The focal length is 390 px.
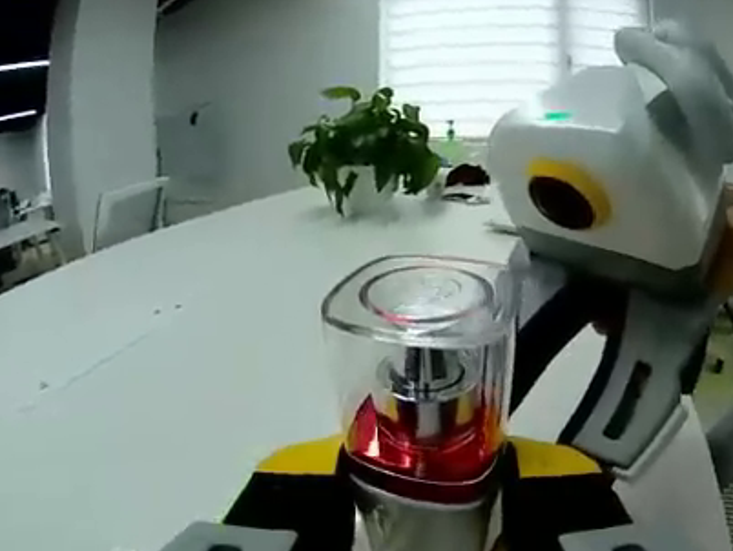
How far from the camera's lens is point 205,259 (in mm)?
701

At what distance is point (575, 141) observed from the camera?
0.084 metres

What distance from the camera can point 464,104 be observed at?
2.179 metres

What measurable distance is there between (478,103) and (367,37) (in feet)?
2.934

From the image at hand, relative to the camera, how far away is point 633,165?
0.075m

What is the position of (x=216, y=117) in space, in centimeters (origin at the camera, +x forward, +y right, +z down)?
(287.6, -130.6, -129.0)

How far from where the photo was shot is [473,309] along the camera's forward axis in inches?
2.99

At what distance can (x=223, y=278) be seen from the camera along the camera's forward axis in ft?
1.964

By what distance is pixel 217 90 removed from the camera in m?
2.799

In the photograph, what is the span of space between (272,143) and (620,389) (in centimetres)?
296.7

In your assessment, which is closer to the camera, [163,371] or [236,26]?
[163,371]

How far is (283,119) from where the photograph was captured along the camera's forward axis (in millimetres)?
2663

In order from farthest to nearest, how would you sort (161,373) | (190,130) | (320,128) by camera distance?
(190,130) → (320,128) → (161,373)

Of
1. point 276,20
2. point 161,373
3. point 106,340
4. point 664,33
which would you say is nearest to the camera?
point 664,33

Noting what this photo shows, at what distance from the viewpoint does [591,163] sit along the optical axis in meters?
0.082

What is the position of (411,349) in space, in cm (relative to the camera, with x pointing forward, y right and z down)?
(6.9, 0.8, 1.3)

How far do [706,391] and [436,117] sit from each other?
6.986 ft

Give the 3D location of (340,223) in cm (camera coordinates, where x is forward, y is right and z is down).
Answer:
(91.6, -6.4, -12.3)

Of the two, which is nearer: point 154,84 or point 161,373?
point 161,373

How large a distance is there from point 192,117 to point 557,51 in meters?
2.925

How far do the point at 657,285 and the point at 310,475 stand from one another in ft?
0.385

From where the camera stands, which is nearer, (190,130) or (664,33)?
(664,33)

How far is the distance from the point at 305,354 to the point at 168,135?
359.0cm
